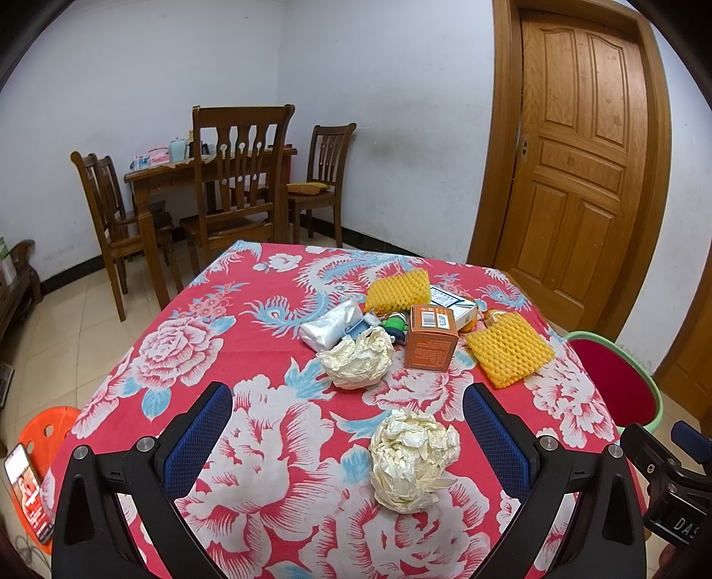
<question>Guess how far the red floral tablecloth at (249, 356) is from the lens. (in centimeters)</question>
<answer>Its depth is about 26 centimeters.</answer>
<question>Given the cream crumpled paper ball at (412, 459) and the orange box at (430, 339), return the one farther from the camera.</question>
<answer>It would be the orange box.</answer>
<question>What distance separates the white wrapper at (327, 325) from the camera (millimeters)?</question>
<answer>Around 274 millimeters.</answer>
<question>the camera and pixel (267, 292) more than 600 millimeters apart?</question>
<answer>no</answer>
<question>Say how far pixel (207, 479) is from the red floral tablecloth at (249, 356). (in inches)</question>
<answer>Around 5 inches.</answer>
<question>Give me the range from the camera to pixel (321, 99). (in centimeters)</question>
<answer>173 centimeters or so.</answer>
